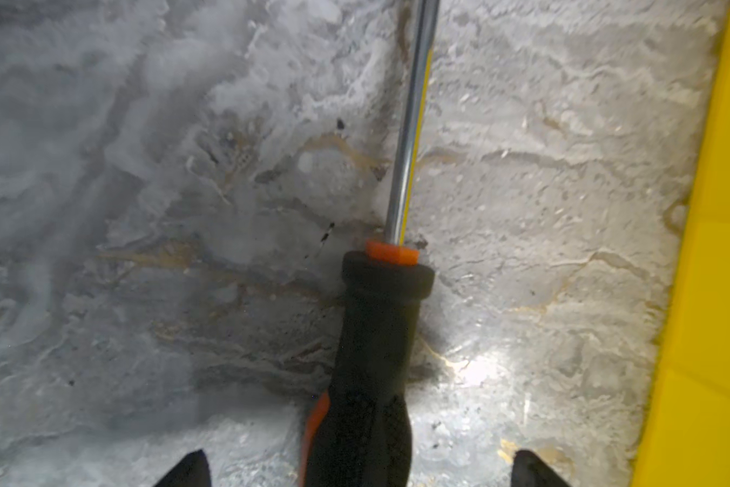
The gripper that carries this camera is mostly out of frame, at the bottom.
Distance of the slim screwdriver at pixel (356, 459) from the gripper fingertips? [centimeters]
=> 0.8 centimeters.
